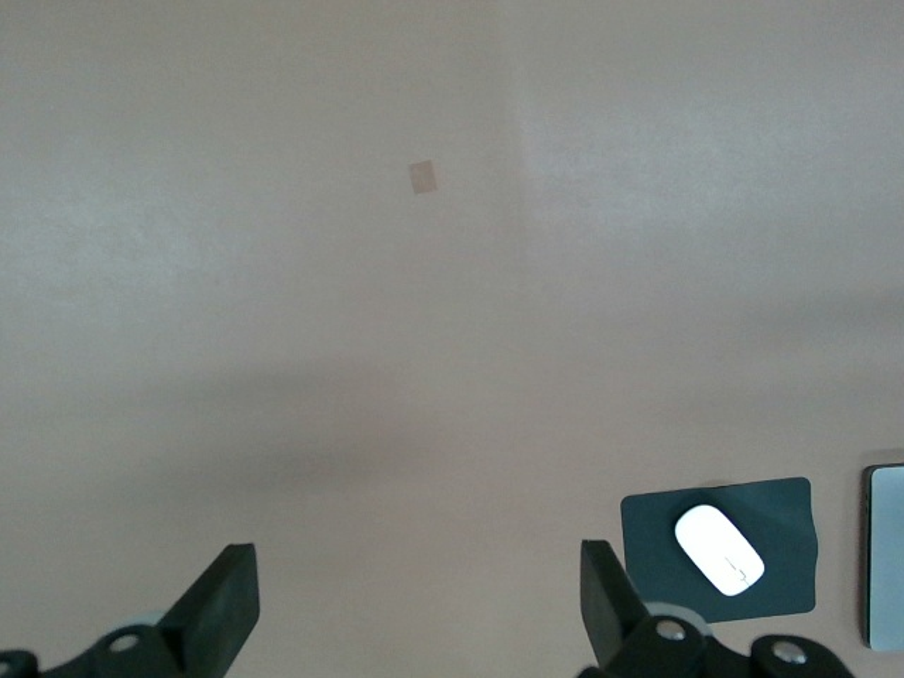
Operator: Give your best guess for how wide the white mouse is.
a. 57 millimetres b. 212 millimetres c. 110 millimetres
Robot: a
